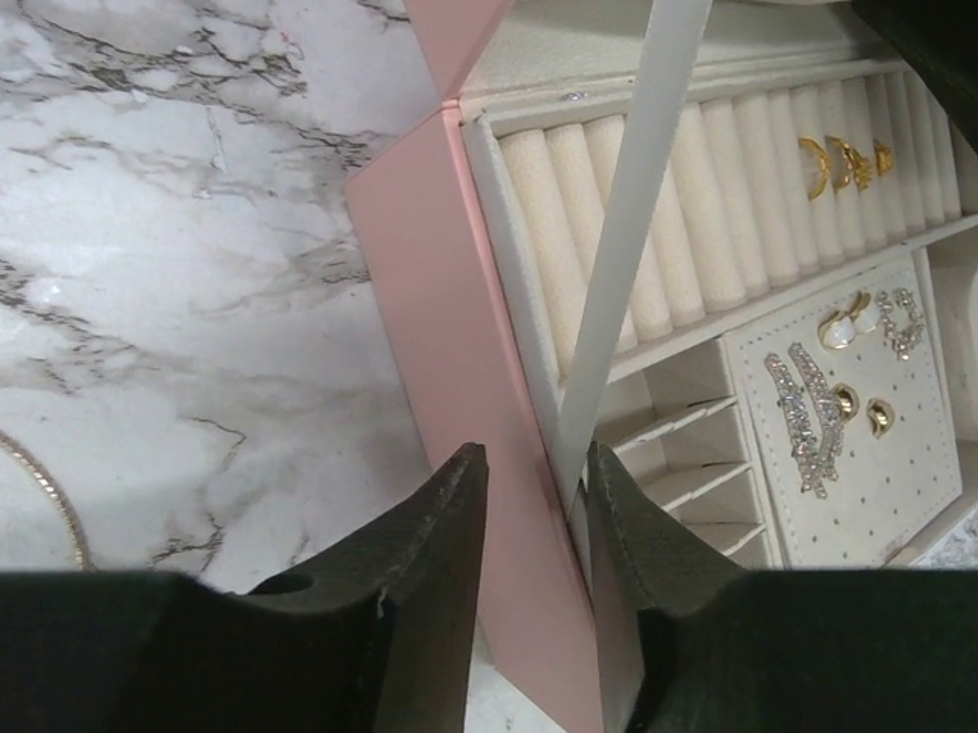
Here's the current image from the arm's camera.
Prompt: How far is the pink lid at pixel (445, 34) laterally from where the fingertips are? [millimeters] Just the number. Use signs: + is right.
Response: -16

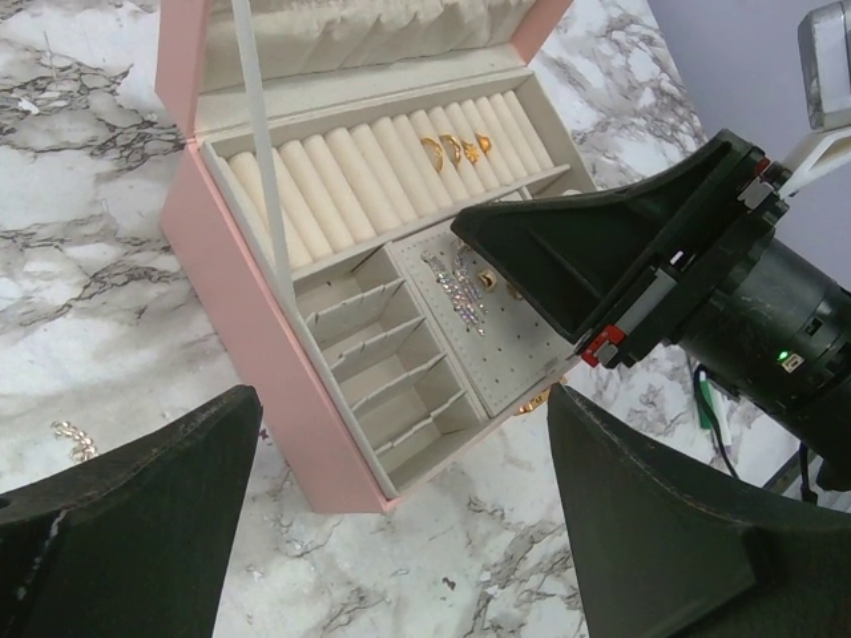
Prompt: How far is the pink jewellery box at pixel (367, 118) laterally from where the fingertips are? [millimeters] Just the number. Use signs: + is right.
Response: -23

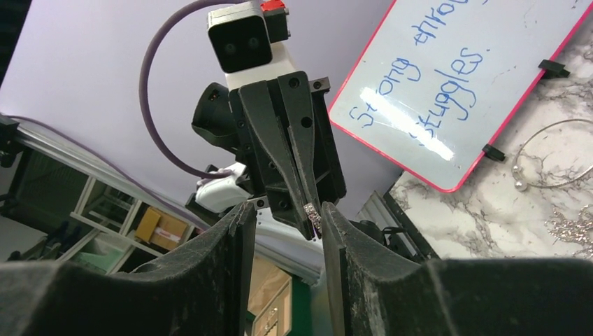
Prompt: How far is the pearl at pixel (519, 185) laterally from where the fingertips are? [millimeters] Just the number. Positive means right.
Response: 328

